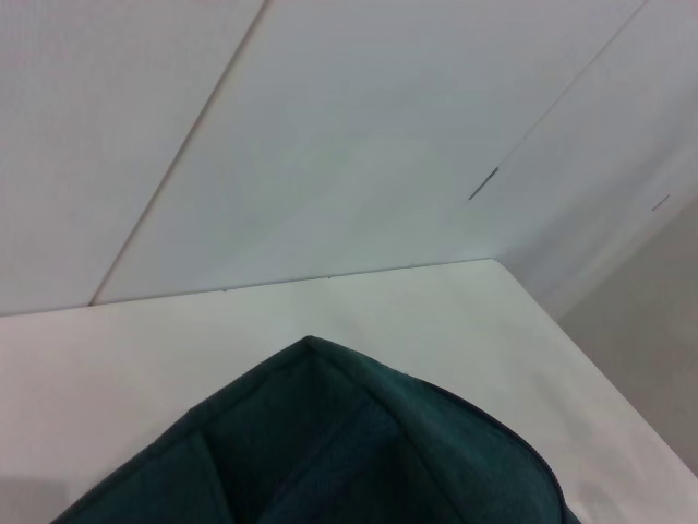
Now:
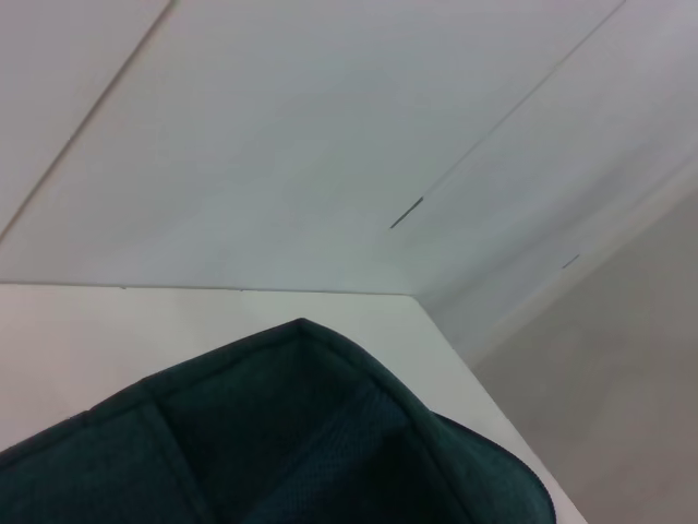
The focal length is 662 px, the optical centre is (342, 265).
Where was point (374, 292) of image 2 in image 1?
[455, 260]
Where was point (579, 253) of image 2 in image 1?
[669, 192]
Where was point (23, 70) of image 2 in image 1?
[120, 125]
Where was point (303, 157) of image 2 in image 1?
[376, 152]
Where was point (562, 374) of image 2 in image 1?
[658, 315]
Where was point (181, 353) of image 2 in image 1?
[279, 346]
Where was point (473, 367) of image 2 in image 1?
[563, 314]
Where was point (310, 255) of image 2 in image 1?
[389, 237]
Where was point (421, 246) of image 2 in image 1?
[499, 211]
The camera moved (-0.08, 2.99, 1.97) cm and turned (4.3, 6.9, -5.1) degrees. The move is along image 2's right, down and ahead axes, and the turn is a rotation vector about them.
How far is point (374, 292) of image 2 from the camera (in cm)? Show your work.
Match in image 1: (455, 260)
Lens distortion: small
Corrected for the turn = (455, 260) rotated by (-4.3, -6.9, 5.1) degrees = (372, 316)
Shift in y = 316 - 292 = 24 px
Pixels from centre = 316 - 265 = 51 px
Depth = (focal length × move down - pixels from centre × move ahead) / shift = (662 × 2.99 - 51 × 1.97) / 24 = (1979.38 - 100.47) / 24 = 1878.91 / 24 = 78.3 cm
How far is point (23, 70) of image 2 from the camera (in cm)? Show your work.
Match in image 1: (120, 125)
Lens distortion: small
Corrected for the turn = (120, 125) rotated by (-4.3, -6.9, 5.1) degrees = (43, 147)
Shift in y = 147 - 70 = 77 px
Pixels from centre = 147 - 265 = -118 px
Depth = (focal length × move down - pixels from centre × move ahead) / shift = (662 × 2.99 - (-118) × 1.97) / 77 = (1979.38 - (-232.46)) / 77 = 2211.84 / 77 = 28.7 cm
